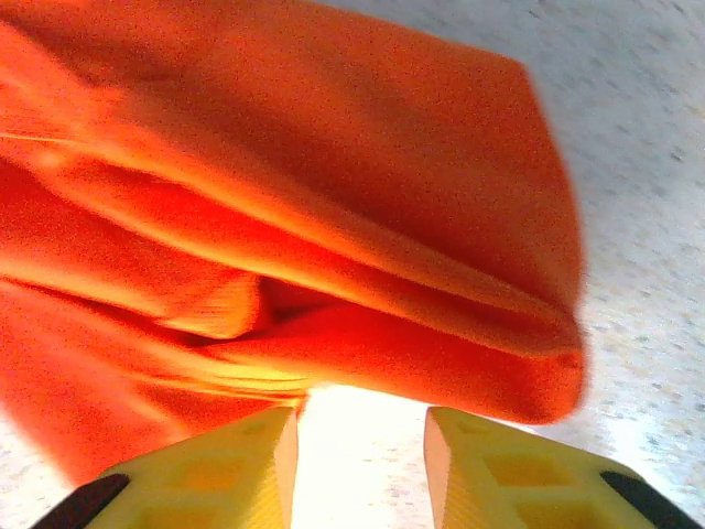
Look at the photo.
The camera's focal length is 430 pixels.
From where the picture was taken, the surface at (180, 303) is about 14.3 cm away.
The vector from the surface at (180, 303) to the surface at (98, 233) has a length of 3.5 cm.
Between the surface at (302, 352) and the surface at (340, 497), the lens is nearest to the surface at (302, 352).
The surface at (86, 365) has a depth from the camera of 16.7 cm.
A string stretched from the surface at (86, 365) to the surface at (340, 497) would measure 14.3 cm.
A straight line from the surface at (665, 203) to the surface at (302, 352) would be 14.8 cm long.
